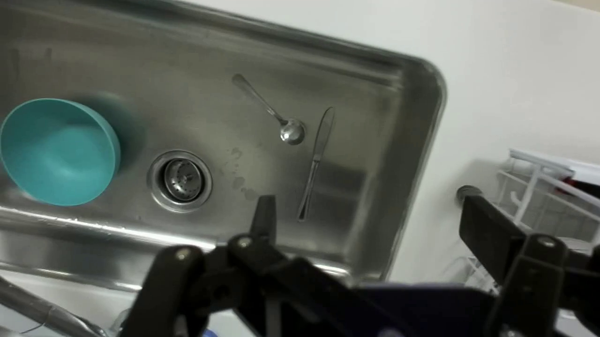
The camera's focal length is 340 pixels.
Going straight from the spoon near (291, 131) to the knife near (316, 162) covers 72mm.
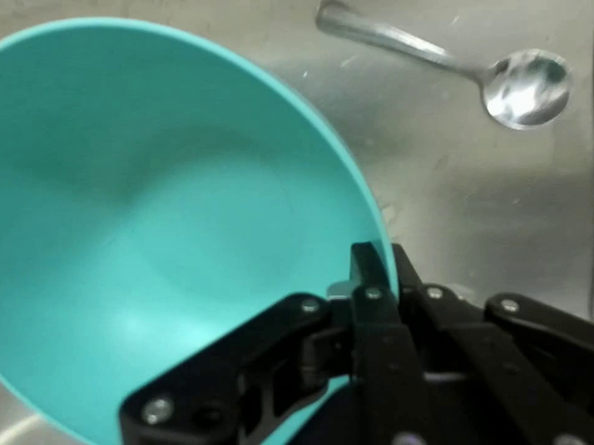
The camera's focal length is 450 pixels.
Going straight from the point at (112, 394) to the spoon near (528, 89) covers 293mm.
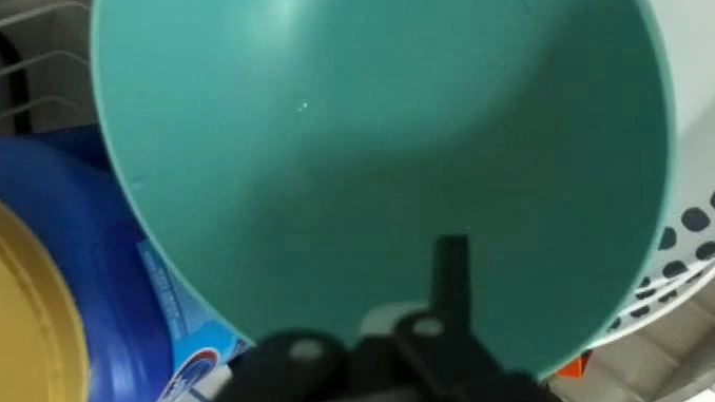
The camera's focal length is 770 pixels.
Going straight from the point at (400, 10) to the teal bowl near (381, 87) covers 26mm.
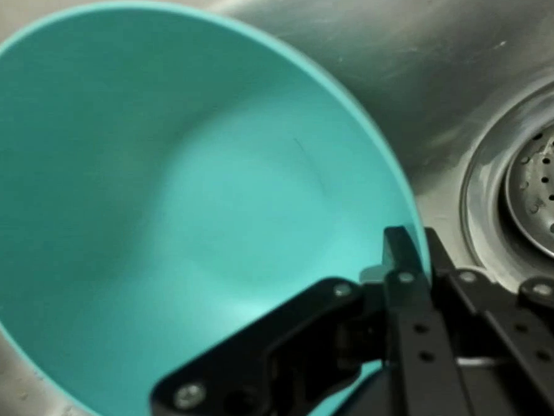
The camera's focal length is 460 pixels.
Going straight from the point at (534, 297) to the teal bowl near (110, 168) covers 180mm.
